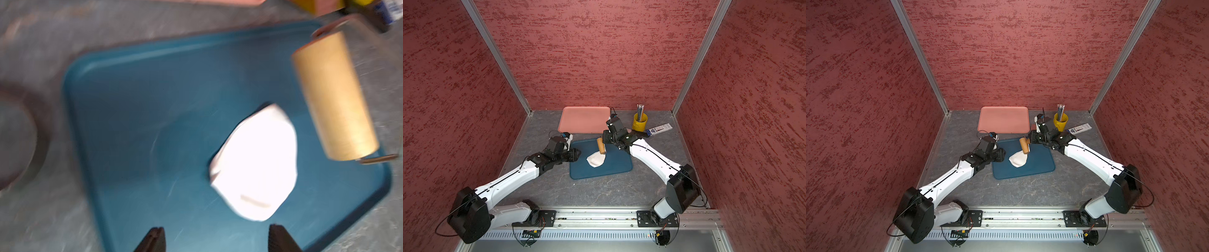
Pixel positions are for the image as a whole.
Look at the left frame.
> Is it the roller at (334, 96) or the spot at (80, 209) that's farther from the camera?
The spot at (80, 209) sits farther back.
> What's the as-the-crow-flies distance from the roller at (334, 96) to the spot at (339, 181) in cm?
approx 17.2 cm
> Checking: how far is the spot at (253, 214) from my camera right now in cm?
22.6 cm or so.
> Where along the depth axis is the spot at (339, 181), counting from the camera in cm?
About 27.5 cm.
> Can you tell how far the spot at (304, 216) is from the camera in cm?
Looks like 24.9 cm.
